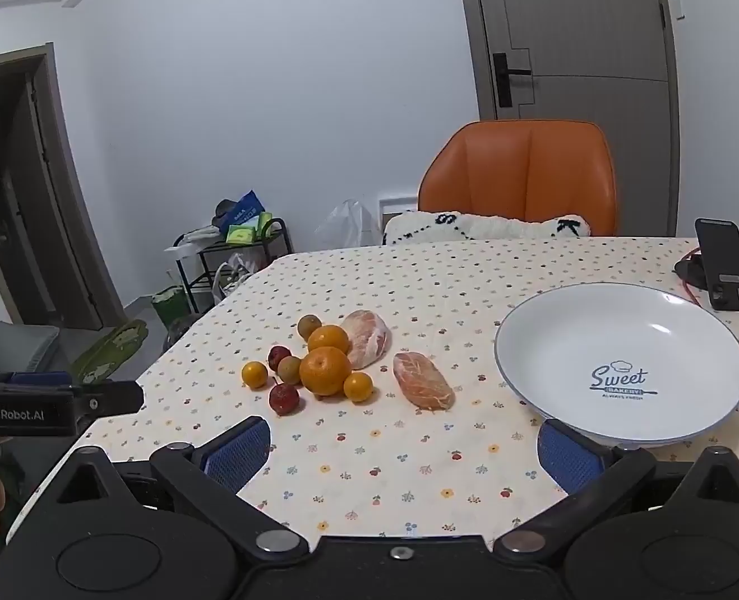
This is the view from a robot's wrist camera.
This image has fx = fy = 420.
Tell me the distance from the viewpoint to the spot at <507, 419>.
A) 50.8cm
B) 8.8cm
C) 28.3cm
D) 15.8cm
C
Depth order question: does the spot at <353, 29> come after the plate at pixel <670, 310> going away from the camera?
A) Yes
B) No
A
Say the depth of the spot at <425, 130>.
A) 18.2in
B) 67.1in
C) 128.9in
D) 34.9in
B
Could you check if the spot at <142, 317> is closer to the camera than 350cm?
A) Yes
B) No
A
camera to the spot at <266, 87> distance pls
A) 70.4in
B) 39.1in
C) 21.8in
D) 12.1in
A
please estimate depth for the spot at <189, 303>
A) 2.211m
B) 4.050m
A
